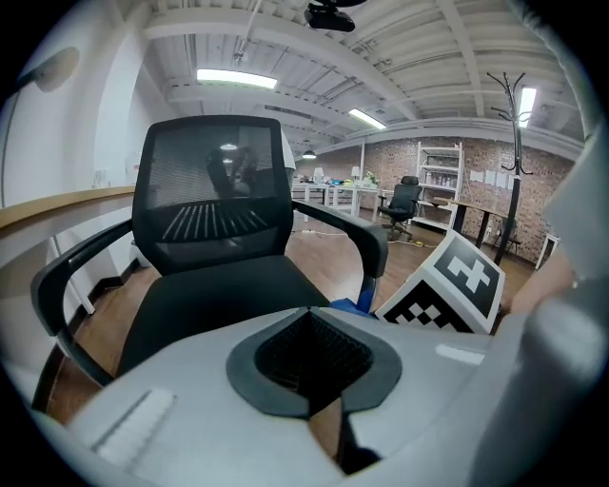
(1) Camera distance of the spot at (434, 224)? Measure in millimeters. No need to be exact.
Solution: 2596 mm
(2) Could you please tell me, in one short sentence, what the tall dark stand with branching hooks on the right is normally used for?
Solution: It is normally used for hanging coats and hats.
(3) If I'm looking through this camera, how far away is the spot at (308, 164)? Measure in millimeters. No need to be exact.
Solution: 5762 mm
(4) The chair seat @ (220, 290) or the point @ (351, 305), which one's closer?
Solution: The point @ (351, 305)
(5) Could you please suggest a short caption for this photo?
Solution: Fisheye view of a bright office
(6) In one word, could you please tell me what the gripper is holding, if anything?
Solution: Nothing
